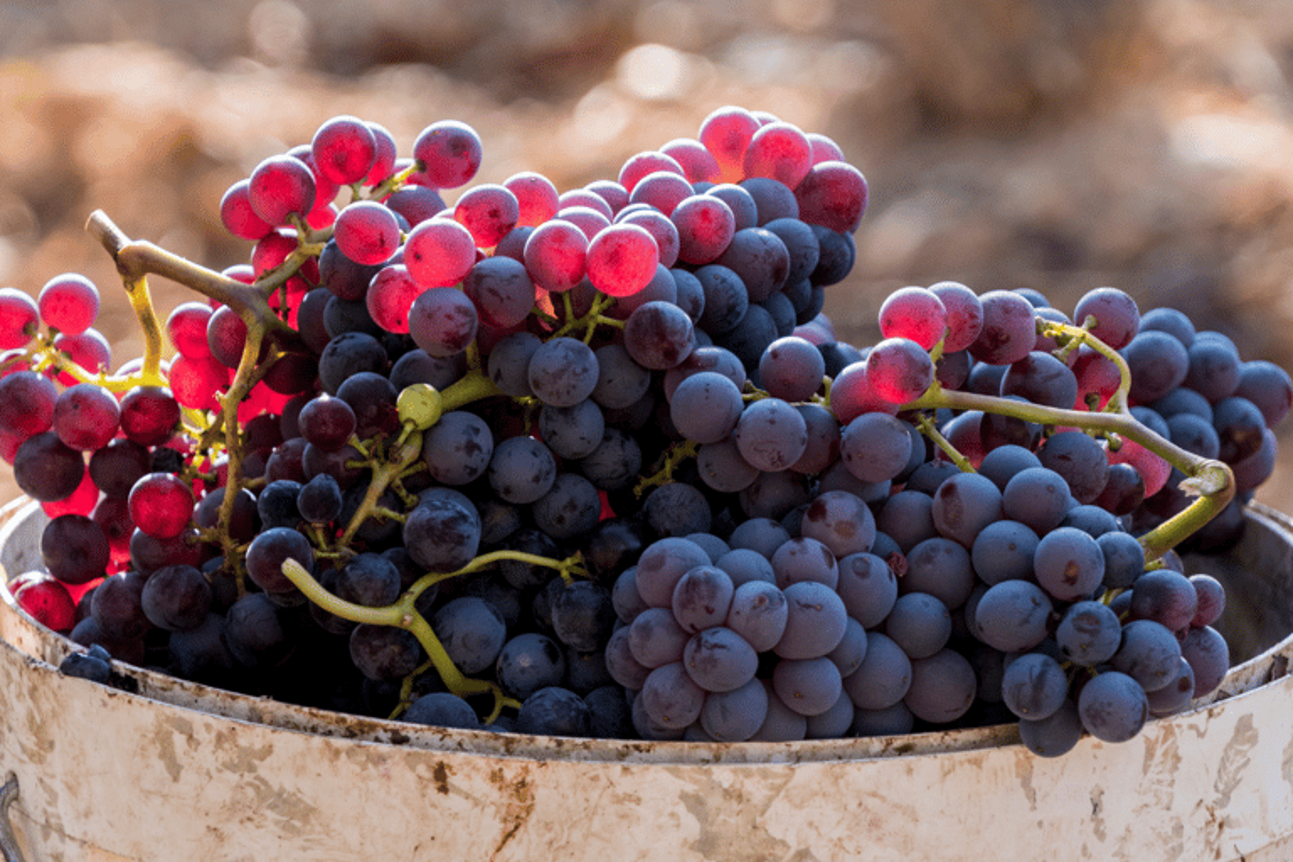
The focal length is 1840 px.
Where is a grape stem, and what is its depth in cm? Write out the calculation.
Position in the image: (1117, 426)
Edges: (935, 383), (1228, 500)
Span in pixels = √((1228 - 935)² + (500 - 383)²) = 315 px
Physical span ≈ 6.1 cm
Distance = focal length × physical span / span in pixels = 1840 × 6.1 / 315 = 35.6 cm
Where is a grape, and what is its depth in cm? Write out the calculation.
Position in the image: (1012, 615)
Edges: (973, 628), (1051, 603)
Span in pixels = √((1051 - 973)² + (628 - 603)²) = 82 px
Physical span ≈ 1.5 cm
Distance = focal length × physical span / span in pixels = 1840 × 1.5 / 82 = 33.7 cm
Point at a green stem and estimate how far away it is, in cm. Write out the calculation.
Position in the image: (398, 620)
Edges: (283, 561), (519, 706)
Span in pixels = √((519 - 283)² + (706 - 561)²) = 277 px
Physical span ≈ 5.2 cm
Distance = focal length × physical span / span in pixels = 1840 × 5.2 / 277 = 34.5 cm
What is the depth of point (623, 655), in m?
0.340
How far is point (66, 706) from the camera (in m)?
0.341
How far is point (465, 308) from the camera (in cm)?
34.5
